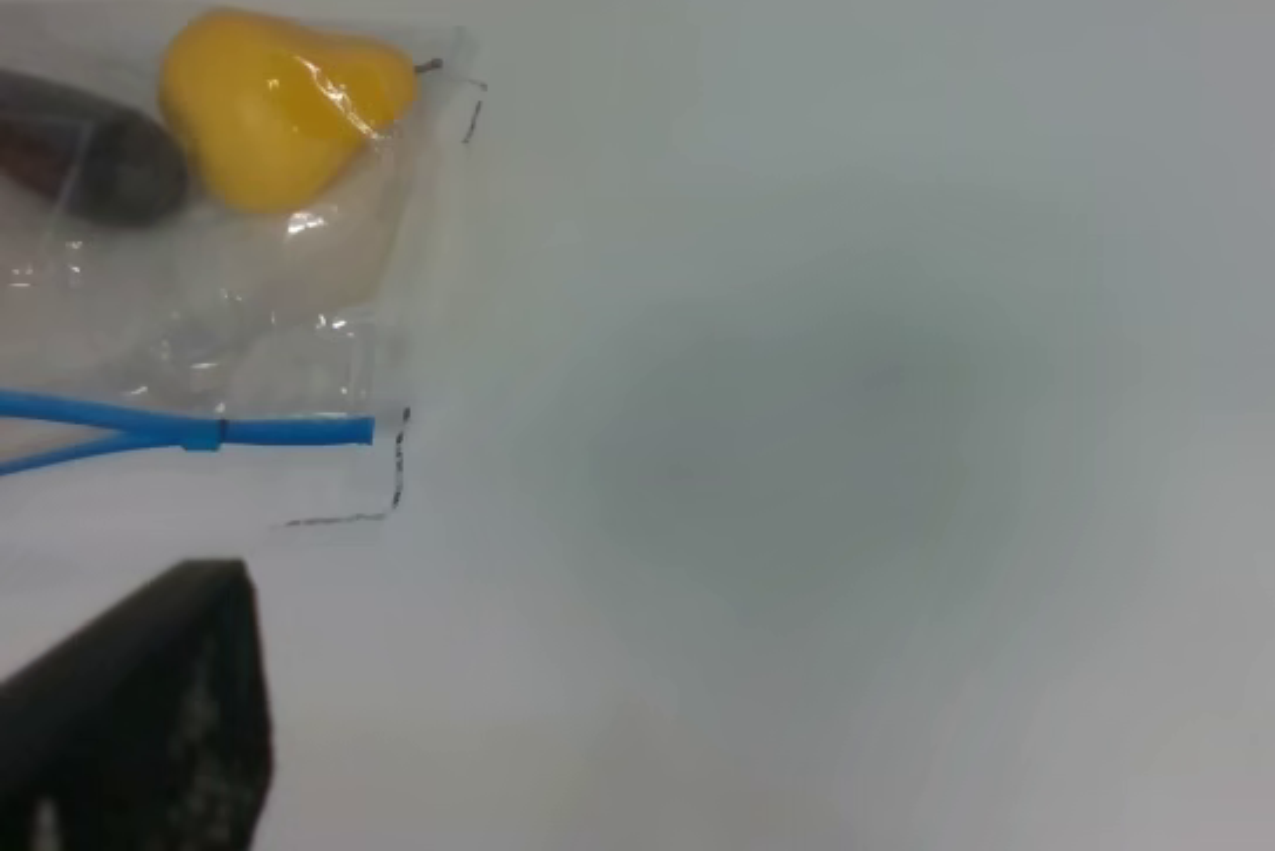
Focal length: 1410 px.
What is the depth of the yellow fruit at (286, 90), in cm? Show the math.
Actual size ≈ 6.8 cm
Endpoints: (259, 211), (302, 26)
Apparent size = sqrt((302 - 259)^2 + (211 - 26)^2) = 190 px
Depth = focal length * actual size / apparent size = 1410 * 6.8 / 190 = 50.5 cm
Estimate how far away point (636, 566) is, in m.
0.437
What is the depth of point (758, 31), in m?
0.614
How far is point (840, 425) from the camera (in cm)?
46.7
